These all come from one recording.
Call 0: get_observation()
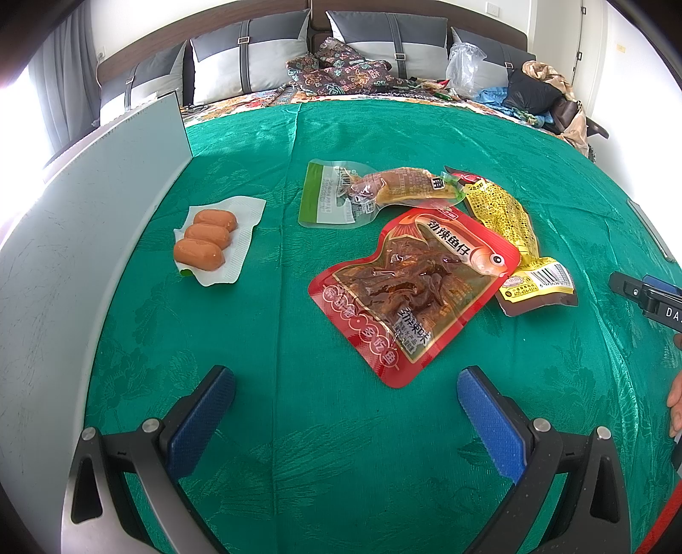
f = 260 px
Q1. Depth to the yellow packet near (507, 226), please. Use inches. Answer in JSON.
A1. {"value_in": 6.3}

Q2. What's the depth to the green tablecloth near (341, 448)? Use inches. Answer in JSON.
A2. {"value_in": 3.8}

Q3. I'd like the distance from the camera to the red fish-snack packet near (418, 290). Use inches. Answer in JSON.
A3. {"value_in": 5.2}

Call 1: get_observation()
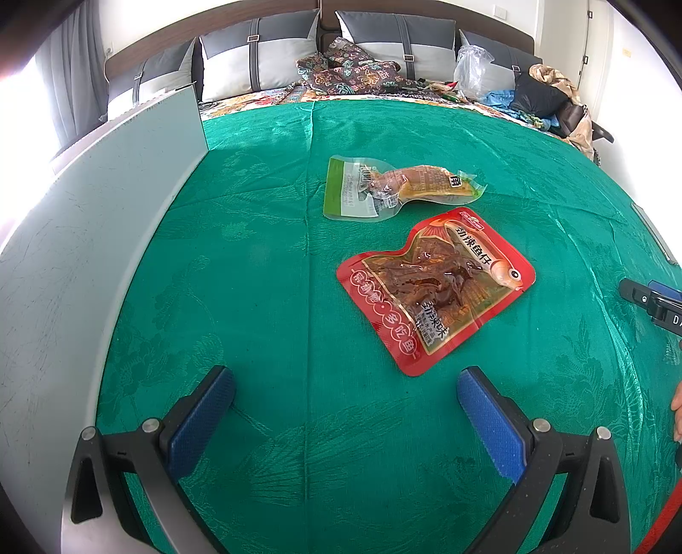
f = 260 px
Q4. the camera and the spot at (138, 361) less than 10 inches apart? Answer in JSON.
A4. {"value": true}

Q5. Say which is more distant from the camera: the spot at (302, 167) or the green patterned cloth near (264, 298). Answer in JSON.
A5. {"value": "spot at (302, 167)"}

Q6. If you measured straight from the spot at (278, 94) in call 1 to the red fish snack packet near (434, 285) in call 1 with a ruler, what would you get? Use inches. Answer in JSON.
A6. {"value_in": 39.6}

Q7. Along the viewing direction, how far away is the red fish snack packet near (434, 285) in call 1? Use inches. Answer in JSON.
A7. {"value_in": 5.5}

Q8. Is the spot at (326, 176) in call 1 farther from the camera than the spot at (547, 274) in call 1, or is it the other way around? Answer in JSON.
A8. {"value": "spot at (326, 176) in call 1"}

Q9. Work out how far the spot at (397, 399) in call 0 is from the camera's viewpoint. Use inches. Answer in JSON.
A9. {"value_in": 4.3}

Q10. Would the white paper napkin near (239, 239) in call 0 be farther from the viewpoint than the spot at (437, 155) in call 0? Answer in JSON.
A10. {"value": false}

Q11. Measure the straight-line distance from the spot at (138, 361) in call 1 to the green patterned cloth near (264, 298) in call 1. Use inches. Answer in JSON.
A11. {"value_in": 3.5}

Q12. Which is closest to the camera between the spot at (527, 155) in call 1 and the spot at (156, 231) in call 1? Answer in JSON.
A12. {"value": "spot at (156, 231) in call 1"}

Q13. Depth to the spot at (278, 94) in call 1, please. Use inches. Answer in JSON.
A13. {"value_in": 29.8}

